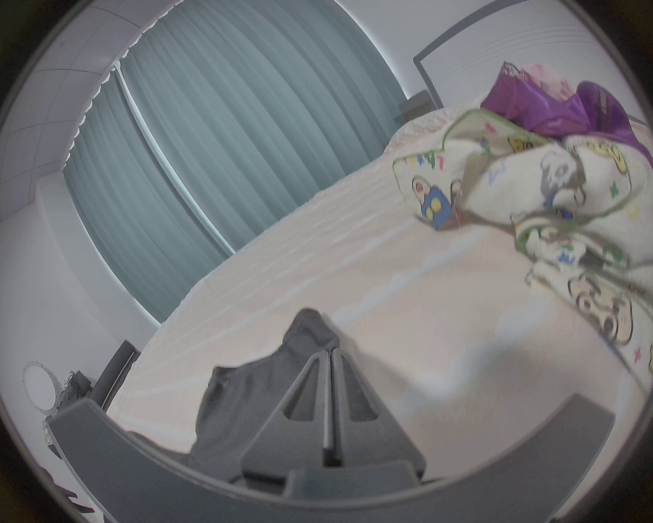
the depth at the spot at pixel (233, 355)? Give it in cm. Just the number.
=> 17.8
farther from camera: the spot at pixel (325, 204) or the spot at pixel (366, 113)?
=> spot at pixel (366, 113)
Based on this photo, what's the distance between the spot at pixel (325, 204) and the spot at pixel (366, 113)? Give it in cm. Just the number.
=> 104.8
